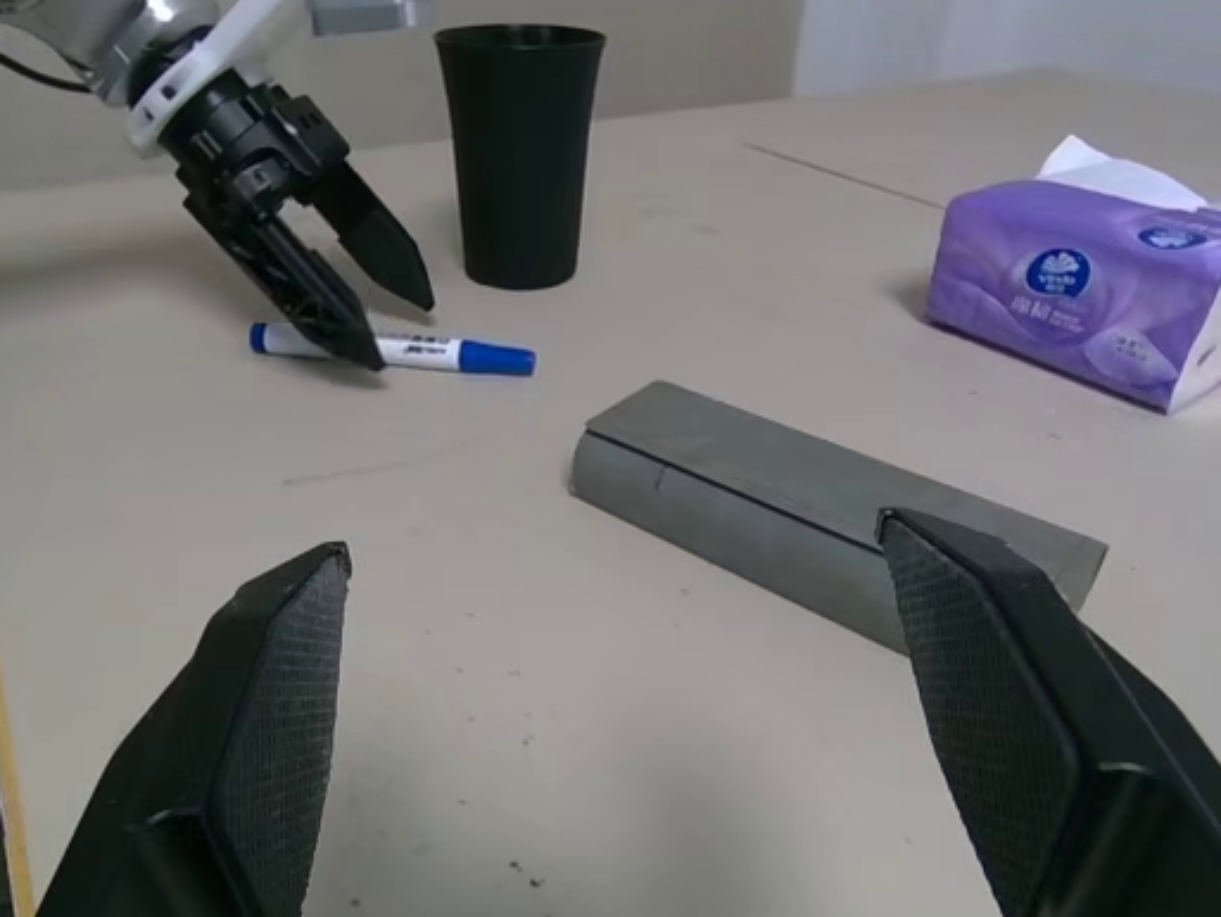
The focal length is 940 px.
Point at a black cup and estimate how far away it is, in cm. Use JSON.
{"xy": [516, 155], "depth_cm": 45.8}
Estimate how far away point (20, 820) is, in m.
0.220
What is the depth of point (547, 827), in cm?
22.0
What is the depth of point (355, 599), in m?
0.287
